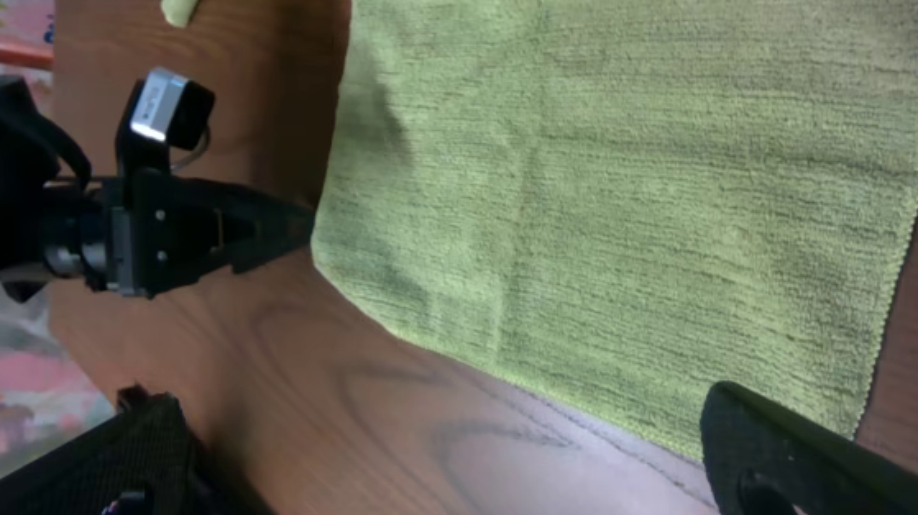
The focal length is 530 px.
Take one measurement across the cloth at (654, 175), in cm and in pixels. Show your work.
Actual span ~ 30.8 cm
Edge pixels: (336, 128), (914, 215)
Span in the image = sqrt((914 - 336)**2 + (215 - 128)**2) = 585 px
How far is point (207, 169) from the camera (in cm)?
49.9
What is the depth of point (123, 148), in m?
0.30
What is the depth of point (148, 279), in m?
0.28
